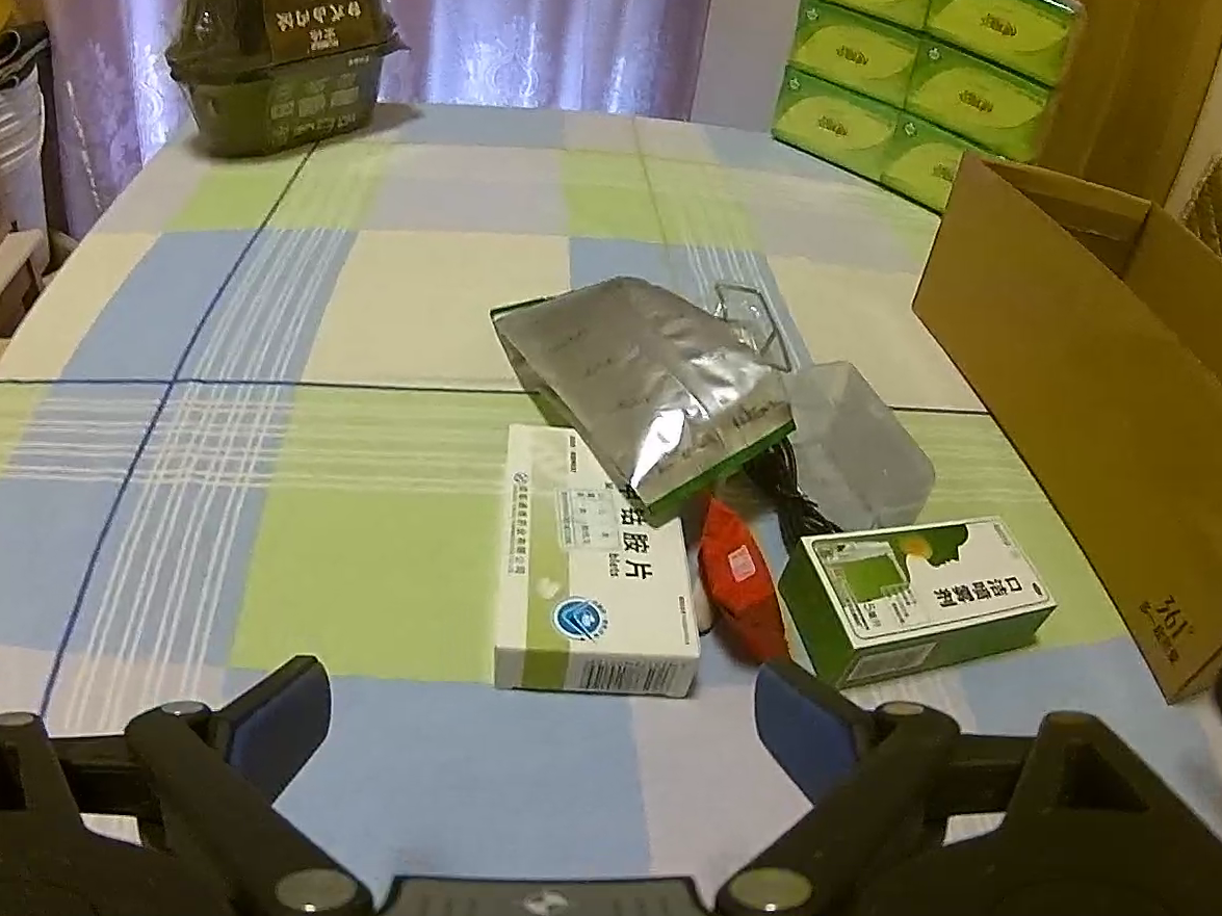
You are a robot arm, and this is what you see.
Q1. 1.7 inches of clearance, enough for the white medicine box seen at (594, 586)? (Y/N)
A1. N

